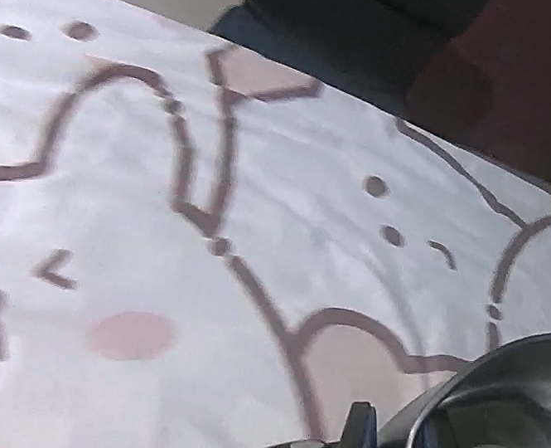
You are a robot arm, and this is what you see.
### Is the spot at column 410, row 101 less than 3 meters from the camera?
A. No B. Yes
B. Yes

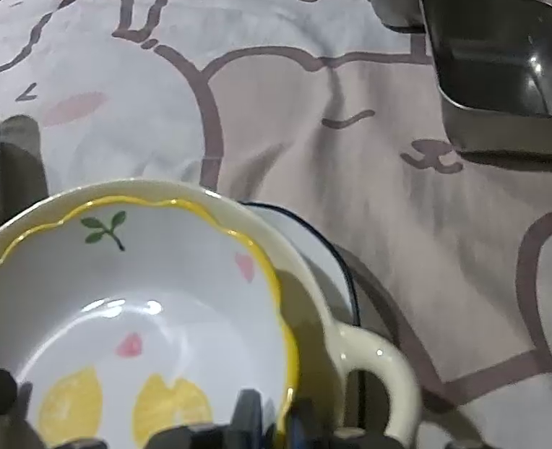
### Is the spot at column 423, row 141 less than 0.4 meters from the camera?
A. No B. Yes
B. Yes

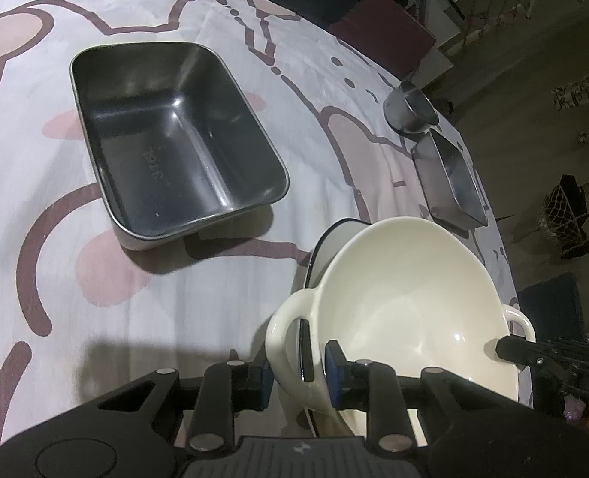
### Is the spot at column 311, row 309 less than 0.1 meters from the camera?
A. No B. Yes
A. No

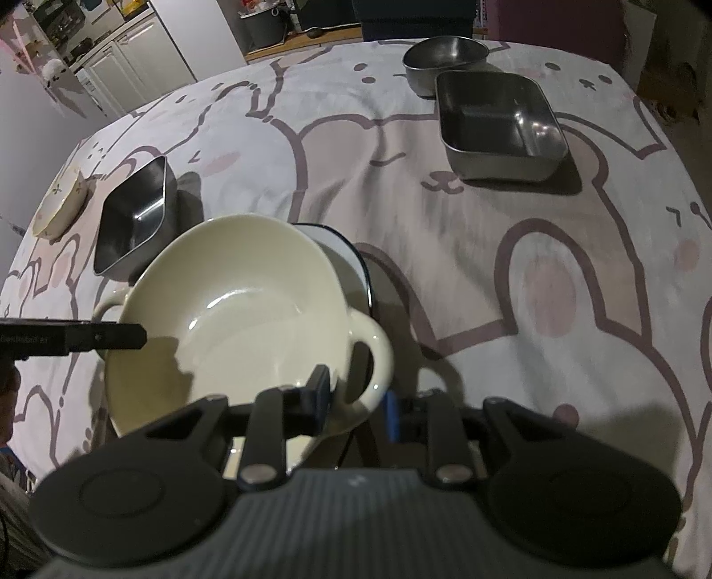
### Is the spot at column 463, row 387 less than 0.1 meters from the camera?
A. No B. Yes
A. No

